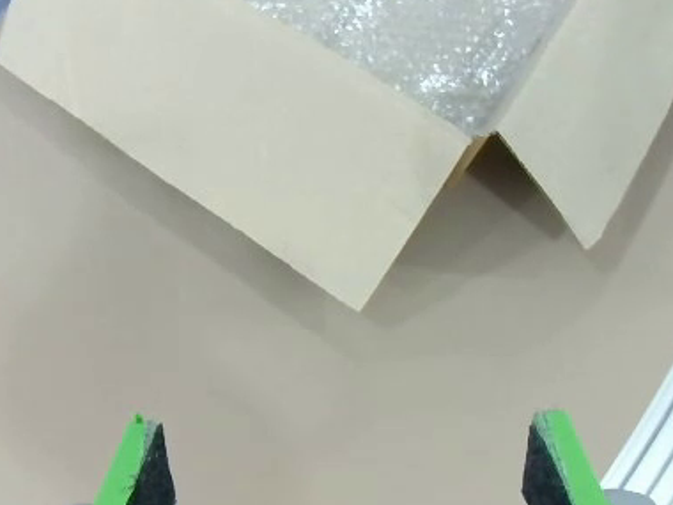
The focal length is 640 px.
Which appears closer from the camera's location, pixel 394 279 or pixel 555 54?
pixel 555 54

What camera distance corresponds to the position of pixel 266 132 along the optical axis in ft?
1.245

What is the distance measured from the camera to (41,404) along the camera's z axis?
42.3cm

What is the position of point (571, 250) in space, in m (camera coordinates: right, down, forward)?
(0.167, -0.001, 0.436)

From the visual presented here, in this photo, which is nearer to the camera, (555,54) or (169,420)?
(555,54)

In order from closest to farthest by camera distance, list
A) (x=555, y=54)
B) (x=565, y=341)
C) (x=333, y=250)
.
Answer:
(x=555, y=54) < (x=333, y=250) < (x=565, y=341)

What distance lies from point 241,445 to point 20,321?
0.614 ft

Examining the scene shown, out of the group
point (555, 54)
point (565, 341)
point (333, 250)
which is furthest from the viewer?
point (565, 341)

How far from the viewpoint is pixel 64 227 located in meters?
0.442

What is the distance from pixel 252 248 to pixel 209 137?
0.280 feet

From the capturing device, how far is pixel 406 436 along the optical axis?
0.418 metres

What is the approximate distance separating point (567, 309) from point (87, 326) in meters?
0.339

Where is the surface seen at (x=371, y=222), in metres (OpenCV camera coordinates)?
(0.020, -0.018, 0.377)

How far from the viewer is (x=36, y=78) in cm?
43.0

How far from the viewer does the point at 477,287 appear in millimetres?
433

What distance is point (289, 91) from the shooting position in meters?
0.365

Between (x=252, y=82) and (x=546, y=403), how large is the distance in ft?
0.943

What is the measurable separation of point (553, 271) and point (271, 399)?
21.4cm

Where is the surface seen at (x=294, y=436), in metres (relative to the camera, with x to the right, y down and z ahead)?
(-0.028, 0.124, 0.419)

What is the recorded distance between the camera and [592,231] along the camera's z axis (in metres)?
0.394

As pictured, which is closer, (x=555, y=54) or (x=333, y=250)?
(x=555, y=54)

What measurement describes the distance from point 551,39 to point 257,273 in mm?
243

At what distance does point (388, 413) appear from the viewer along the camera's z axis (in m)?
0.421
